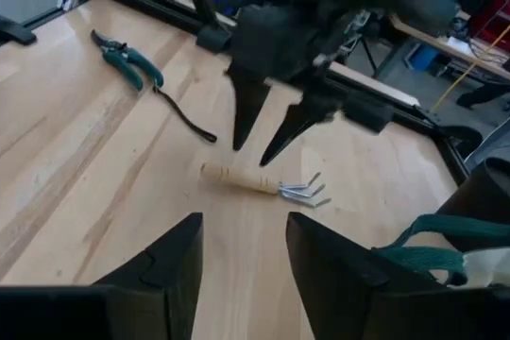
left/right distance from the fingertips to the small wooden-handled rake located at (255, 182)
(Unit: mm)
right: 35mm
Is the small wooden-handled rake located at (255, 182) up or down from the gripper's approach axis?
down
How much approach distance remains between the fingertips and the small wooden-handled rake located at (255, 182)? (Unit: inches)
9.0in
